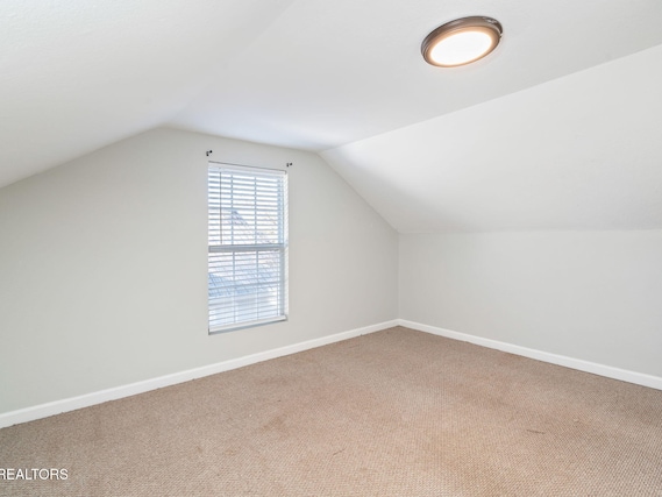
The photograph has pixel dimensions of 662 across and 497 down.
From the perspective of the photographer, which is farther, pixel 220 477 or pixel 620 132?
pixel 620 132

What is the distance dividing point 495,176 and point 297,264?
1957mm

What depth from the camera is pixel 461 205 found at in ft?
11.4

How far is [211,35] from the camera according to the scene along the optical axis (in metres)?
1.31

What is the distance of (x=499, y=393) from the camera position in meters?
2.66

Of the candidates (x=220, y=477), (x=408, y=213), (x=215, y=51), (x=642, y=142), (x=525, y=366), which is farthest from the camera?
(x=408, y=213)

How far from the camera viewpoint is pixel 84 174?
8.28 ft

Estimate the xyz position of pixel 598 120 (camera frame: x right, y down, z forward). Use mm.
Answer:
(1582, -757, 2135)

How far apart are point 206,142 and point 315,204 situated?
1220mm

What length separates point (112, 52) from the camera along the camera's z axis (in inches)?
43.0

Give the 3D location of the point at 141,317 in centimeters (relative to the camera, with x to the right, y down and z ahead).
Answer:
(-143, 52, 277)

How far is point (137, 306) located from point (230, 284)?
0.77 m

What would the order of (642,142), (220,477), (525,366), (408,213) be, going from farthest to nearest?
(408,213), (525,366), (642,142), (220,477)

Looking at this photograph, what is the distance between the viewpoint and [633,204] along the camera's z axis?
8.46 feet

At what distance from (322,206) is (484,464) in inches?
105

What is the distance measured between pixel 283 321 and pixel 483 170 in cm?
226

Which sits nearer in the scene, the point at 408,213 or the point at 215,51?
the point at 215,51

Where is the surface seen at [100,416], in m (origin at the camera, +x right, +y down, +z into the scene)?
(-1.50, 1.09, 2.39)

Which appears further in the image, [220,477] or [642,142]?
[642,142]

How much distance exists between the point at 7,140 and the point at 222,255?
6.07 feet

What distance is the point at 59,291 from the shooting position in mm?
2446

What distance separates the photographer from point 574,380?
288 cm

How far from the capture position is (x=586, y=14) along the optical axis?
146cm
